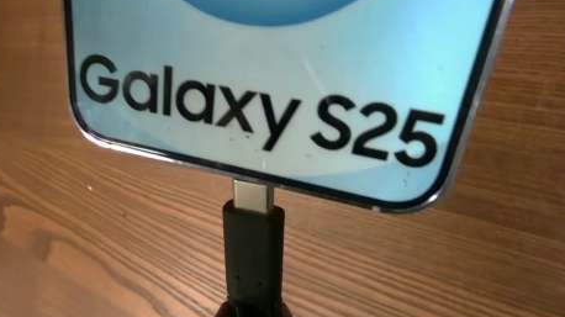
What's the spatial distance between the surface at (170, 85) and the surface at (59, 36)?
~523 millimetres

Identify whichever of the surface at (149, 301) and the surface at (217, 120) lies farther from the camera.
The surface at (149, 301)

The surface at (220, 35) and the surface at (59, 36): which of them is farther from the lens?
The surface at (59, 36)

